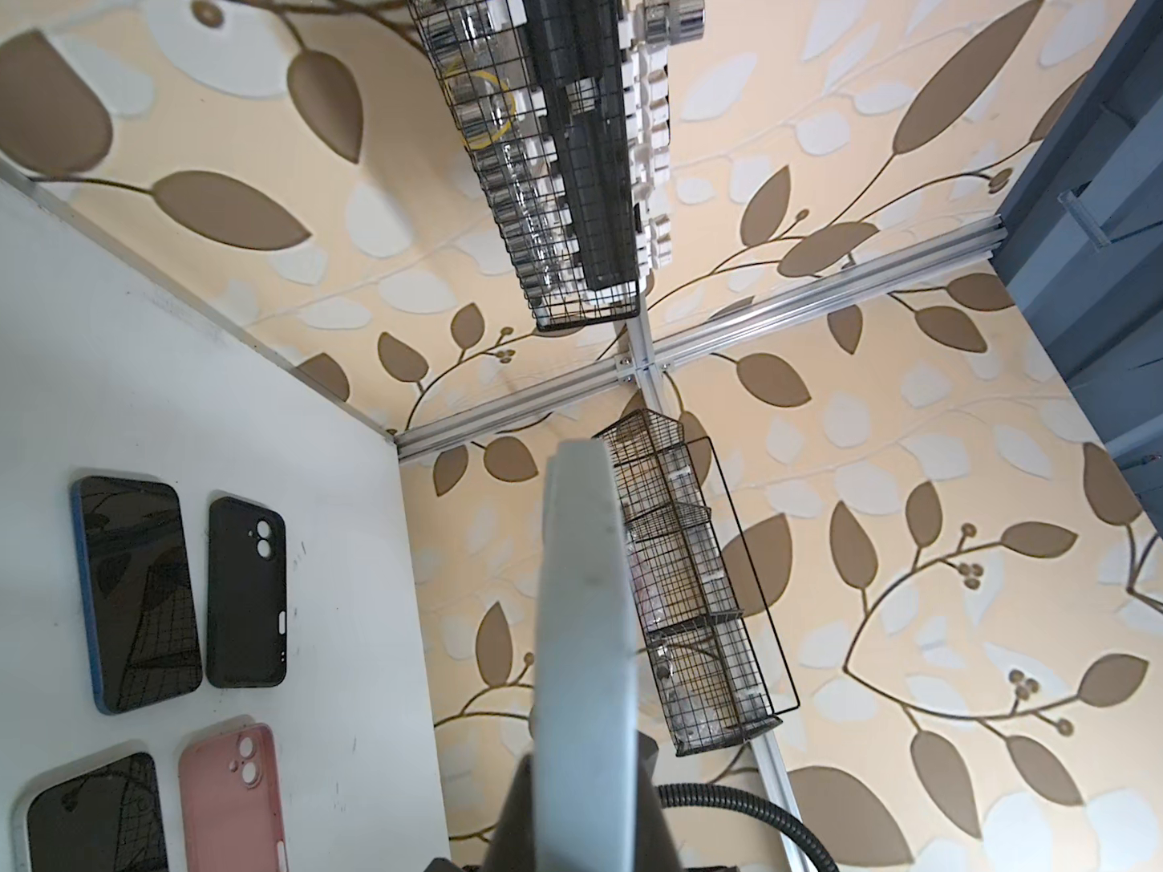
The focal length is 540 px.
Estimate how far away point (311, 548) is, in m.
0.566
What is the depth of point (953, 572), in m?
0.682
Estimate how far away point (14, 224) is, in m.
0.367
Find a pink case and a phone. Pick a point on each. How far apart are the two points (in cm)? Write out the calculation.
Pink case: at (234, 830), depth ~ 38.9 cm
Phone: at (132, 556), depth ~ 37.2 cm
Gap in the image plane ~ 19.8 cm
Depth gap = 38.9 - 37.2 = 1.7 cm
Distance = sqrt(gap in the image plane**2 + depth gap**2) = sqrt(19.8**2 + 1.7**2) = 19.9 cm
